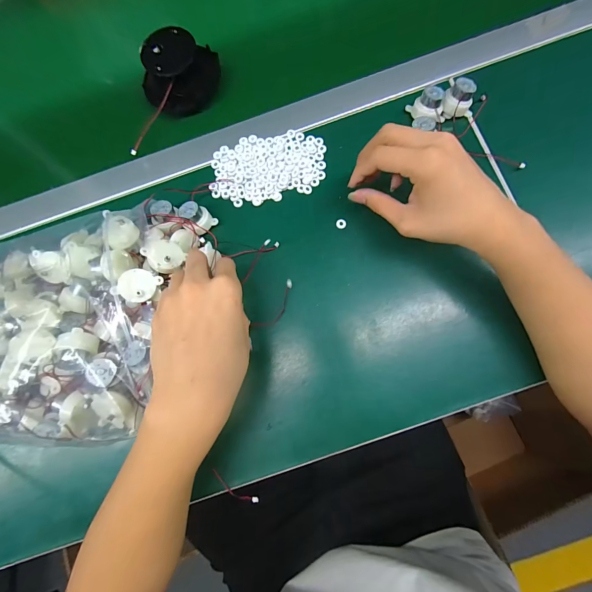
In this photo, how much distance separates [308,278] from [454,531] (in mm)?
388

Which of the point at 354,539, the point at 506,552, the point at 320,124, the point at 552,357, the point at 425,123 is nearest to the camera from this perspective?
the point at 552,357

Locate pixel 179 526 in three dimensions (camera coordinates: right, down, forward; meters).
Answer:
(-0.101, 0.200, 0.259)

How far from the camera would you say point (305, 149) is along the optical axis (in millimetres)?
348

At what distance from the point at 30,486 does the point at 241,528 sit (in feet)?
0.87

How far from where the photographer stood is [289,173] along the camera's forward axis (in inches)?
13.40

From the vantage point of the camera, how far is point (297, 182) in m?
0.34

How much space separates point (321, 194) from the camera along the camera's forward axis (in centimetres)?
34.1

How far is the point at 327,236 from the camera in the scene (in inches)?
13.09

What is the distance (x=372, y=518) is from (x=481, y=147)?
497mm

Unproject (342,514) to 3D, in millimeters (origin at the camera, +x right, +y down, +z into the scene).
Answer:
(65, 304, 418)

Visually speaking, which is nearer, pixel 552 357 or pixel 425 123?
pixel 552 357

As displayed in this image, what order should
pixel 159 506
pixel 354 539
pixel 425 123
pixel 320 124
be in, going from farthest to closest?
1. pixel 354 539
2. pixel 320 124
3. pixel 425 123
4. pixel 159 506

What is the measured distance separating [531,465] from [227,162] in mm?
1025

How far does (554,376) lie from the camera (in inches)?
10.86

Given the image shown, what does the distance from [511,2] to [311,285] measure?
5.874ft

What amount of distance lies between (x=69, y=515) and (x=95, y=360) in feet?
0.62

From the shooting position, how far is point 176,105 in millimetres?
351

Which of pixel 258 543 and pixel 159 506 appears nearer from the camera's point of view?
pixel 159 506

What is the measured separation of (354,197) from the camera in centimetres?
29.6

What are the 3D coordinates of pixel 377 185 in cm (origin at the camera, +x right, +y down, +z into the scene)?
(8.5, -11.5, 31.1)

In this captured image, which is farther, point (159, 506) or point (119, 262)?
point (119, 262)

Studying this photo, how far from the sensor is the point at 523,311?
10.73 inches
